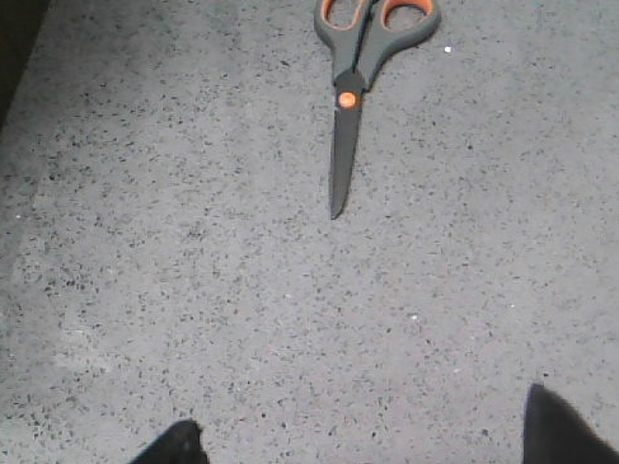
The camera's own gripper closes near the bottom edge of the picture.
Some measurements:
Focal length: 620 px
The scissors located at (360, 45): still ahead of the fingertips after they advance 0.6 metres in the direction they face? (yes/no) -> No.
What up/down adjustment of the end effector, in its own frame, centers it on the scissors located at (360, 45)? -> Up: 0.077 metres.
